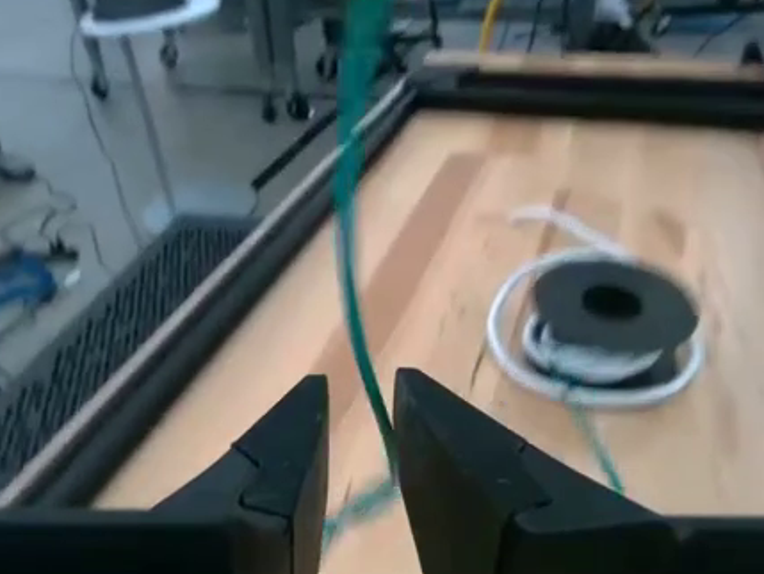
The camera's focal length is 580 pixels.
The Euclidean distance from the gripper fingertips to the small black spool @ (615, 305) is 20.1 centimeters.
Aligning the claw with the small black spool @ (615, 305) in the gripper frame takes 12.8 centimeters to the right and 3.7 centimeters down.
